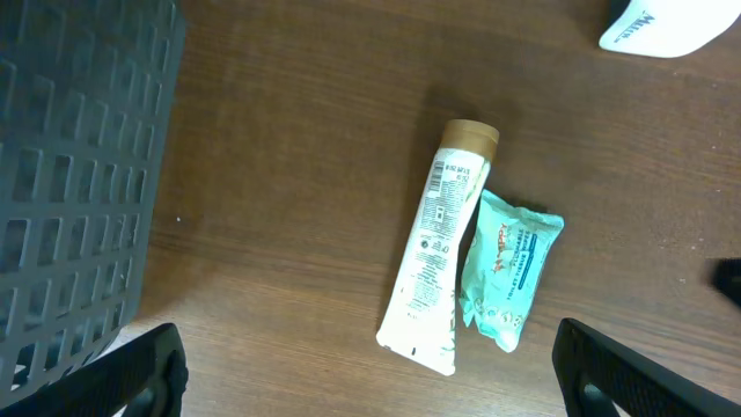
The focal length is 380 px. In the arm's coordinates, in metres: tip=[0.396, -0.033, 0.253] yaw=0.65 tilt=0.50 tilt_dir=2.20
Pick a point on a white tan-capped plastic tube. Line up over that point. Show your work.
White tan-capped plastic tube: at (418, 326)
Going straight down, the gripper lands at: (366, 256)
Offset right in the picture: about 0.045 m
Offset up in the picture: about -0.057 m
Picture right, in the arm's axes = (cos(yaw), sin(yaw)) = (cos(0.65), sin(0.65)) = (0.796, 0.605)
Picture up, in the arm's axes = (-sin(yaw), cos(yaw)) = (-0.605, 0.796)
Move = offset right * picture right + offset up * picture up = 0.045 * (0.796, 0.605) + (-0.057) * (-0.605, 0.796) = (0.070, -0.018) m
Goal = tip + move = (0.396, -0.033) + (0.070, -0.018) = (0.466, -0.051) m
Length of the move = sqrt(0.070^2 + (-0.018)^2) = 0.072 m
Already lined up (within 0.02 m)? 0.072 >= 0.02, so no
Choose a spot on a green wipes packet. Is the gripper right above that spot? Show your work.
Green wipes packet: at (518, 232)
Going straight down, the gripper lands at: (366, 256)
Offset right in the picture: about 0.128 m
Offset up in the picture: about 0.025 m
Picture right, in the arm's axes = (cos(yaw), sin(yaw)) = (cos(0.65), sin(0.65)) = (0.796, 0.605)
Picture up, in the arm's axes = (-sin(yaw), cos(yaw)) = (-0.605, 0.796)
Move = offset right * picture right + offset up * picture up = 0.128 * (0.796, 0.605) + 0.025 * (-0.605, 0.796) = (0.087, 0.097) m
Goal = tip + move = (0.396, -0.033) + (0.087, 0.097) = (0.483, 0.064) m
Length of the move = sqrt(0.087^2 + 0.097^2) = 0.130 m
Lined up (within 0.02 m)? 0.130 >= 0.02, so no
